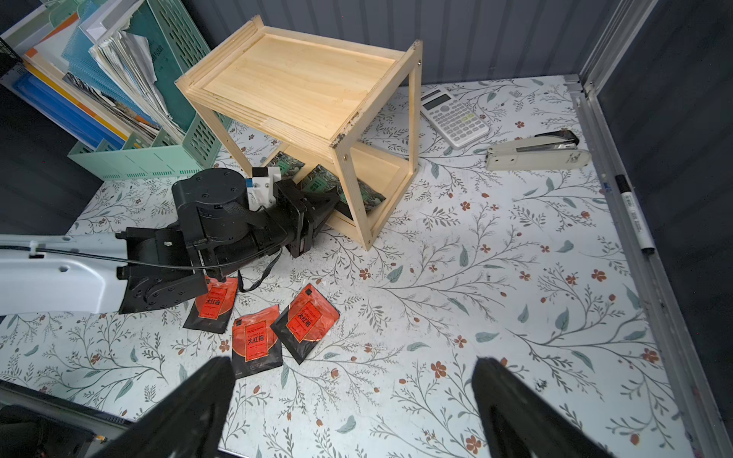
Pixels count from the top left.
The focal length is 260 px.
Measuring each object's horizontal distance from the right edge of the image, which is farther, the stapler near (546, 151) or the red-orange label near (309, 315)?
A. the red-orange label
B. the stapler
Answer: A. the red-orange label
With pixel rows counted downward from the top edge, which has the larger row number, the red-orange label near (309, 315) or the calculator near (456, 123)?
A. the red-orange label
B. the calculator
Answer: A. the red-orange label
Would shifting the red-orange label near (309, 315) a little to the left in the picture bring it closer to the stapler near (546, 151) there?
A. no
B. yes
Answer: A. no
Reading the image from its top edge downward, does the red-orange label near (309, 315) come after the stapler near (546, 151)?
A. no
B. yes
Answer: B. yes
